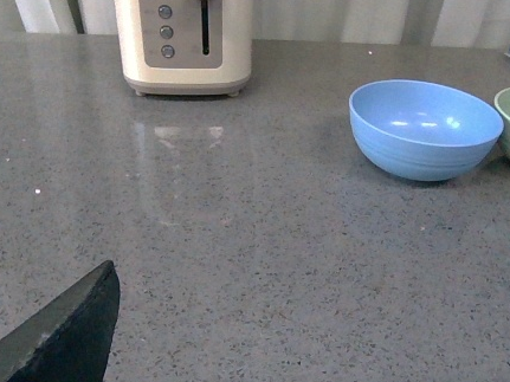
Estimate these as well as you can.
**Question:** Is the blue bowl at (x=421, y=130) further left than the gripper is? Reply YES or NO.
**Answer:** NO

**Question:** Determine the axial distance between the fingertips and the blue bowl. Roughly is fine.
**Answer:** 359 mm

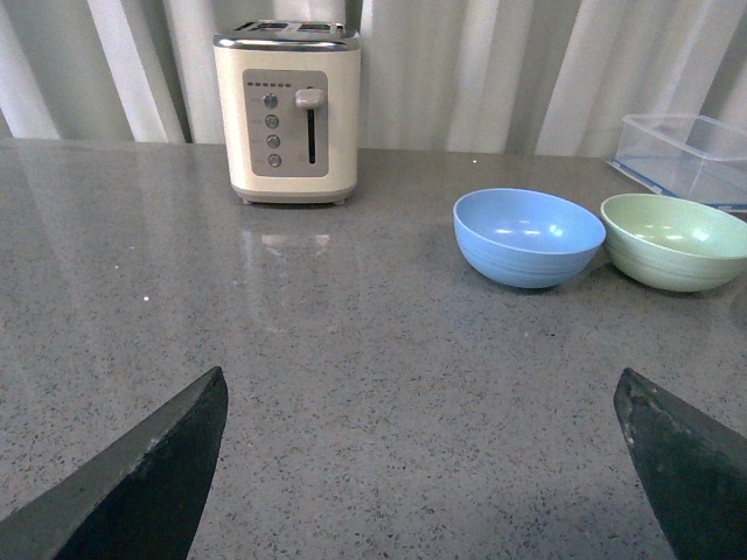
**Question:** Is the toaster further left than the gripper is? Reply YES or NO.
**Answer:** YES

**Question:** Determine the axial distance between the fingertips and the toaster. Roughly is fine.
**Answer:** 428 mm

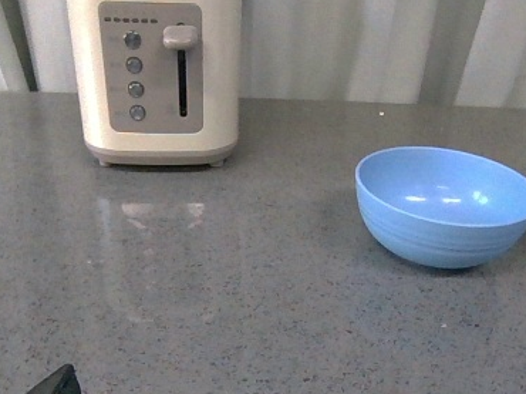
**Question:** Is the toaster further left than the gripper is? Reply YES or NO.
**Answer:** YES

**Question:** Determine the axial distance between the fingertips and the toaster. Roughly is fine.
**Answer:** 427 mm

